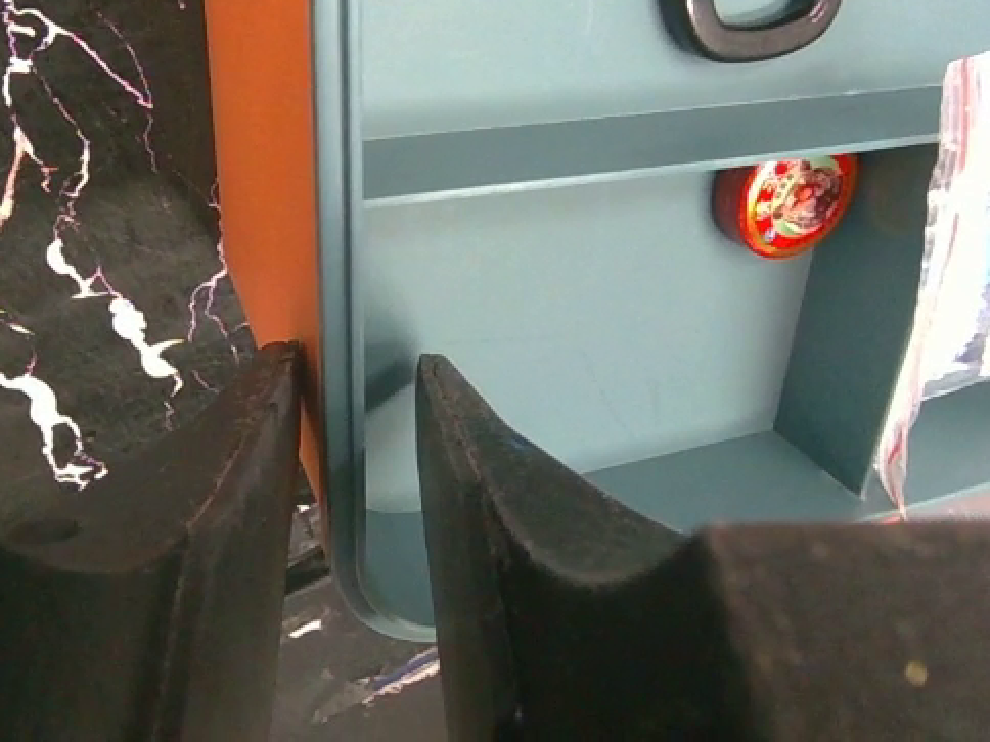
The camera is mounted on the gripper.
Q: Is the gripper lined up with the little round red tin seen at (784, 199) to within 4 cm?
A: no
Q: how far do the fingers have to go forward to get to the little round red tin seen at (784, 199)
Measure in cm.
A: Still 5.0 cm.
